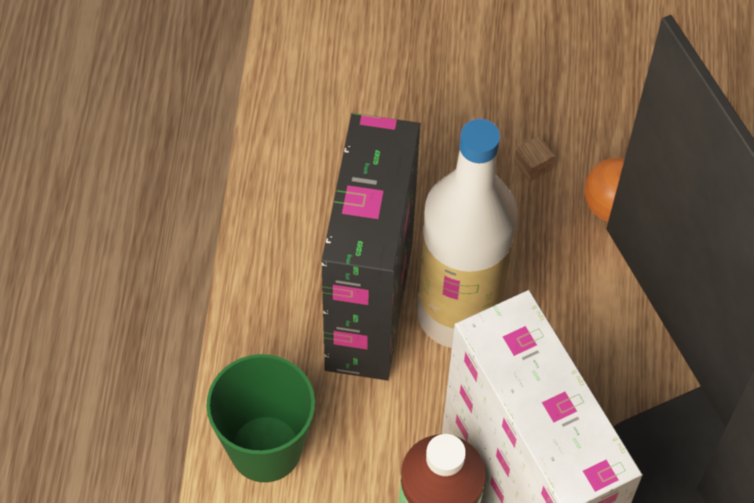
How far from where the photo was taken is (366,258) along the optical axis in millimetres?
1394

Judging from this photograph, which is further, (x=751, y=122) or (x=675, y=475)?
(x=751, y=122)

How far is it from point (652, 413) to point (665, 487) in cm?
6.9

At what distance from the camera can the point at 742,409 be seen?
1355 millimetres

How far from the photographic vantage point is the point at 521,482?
136.6 centimetres

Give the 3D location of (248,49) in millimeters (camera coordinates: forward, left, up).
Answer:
(1743, 127, 200)

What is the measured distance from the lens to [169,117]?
8.513 ft

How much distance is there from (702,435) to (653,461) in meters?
0.052

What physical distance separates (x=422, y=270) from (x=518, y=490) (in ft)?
0.746

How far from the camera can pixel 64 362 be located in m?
2.404

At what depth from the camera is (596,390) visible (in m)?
1.573

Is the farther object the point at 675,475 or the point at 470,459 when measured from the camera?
the point at 675,475

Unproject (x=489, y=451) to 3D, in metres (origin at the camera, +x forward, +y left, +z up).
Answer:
(1.420, -0.091, -0.161)

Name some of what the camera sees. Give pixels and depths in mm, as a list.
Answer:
- bottle (442, 471): 1378 mm

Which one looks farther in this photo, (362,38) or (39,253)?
(39,253)

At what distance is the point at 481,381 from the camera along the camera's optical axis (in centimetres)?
135.7

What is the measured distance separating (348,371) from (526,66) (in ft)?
1.237

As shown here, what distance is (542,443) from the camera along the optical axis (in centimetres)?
131.1
